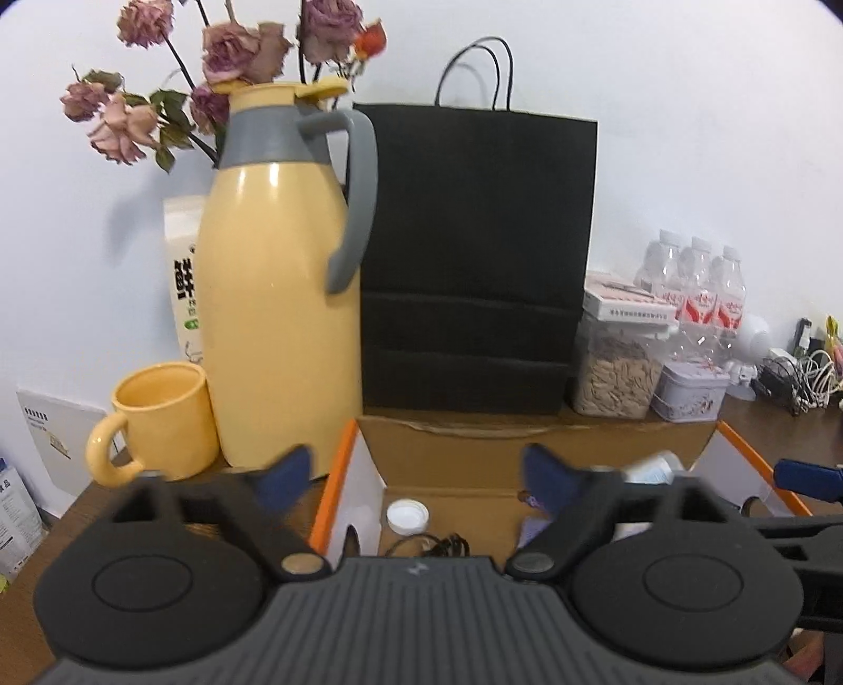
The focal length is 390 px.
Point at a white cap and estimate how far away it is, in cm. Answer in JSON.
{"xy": [408, 517], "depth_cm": 26.5}
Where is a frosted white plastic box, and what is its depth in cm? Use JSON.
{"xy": [692, 389], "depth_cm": 39.5}
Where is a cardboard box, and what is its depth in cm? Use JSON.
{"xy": [463, 472], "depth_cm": 29.3}
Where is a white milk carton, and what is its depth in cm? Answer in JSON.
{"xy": [183, 212], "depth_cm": 32.2}
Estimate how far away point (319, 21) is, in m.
0.230
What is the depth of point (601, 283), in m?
0.406
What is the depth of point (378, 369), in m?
0.425
